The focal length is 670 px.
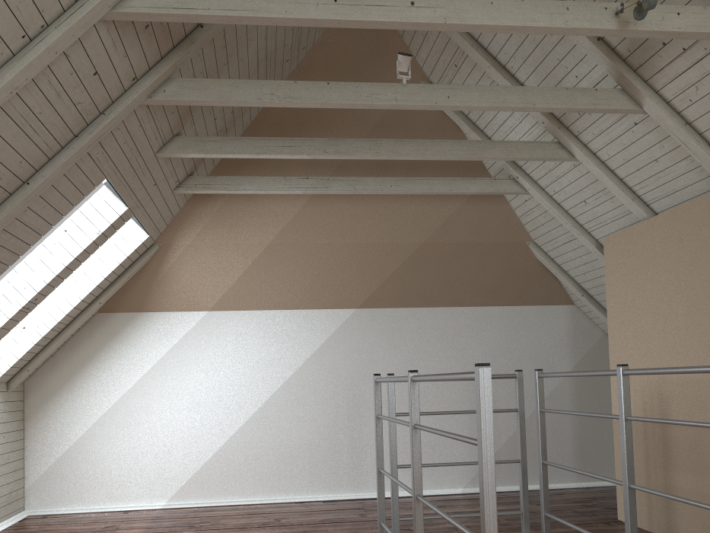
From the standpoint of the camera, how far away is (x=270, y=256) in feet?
14.3

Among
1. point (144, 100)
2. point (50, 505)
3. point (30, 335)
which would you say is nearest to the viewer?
point (144, 100)

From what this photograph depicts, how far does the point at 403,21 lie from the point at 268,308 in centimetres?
271

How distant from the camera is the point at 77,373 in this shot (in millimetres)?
4298

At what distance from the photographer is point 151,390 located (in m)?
4.34

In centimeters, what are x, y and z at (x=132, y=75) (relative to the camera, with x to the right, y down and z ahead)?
(-80, -68, 248)

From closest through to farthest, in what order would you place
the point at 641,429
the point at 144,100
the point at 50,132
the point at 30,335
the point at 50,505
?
1. the point at 50,132
2. the point at 144,100
3. the point at 641,429
4. the point at 30,335
5. the point at 50,505

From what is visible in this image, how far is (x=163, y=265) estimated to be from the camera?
14.1ft

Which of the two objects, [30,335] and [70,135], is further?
[30,335]

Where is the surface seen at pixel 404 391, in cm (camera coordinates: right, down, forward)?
(34, 87, 457)

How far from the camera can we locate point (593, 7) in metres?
2.23

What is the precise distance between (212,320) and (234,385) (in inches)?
18.3

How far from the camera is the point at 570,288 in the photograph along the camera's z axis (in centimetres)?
461

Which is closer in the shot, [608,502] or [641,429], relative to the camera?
[641,429]

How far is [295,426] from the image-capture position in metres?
4.43

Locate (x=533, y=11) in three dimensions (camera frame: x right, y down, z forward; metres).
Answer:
(0.55, -0.78, 2.20)

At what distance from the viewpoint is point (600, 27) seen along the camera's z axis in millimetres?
2223

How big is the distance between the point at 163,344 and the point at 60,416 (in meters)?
0.80

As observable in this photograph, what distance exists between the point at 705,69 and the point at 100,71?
2.14 meters

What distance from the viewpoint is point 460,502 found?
4158mm

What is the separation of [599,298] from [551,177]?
111cm

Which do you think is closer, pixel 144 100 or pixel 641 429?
pixel 144 100

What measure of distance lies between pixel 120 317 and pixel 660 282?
3.24m
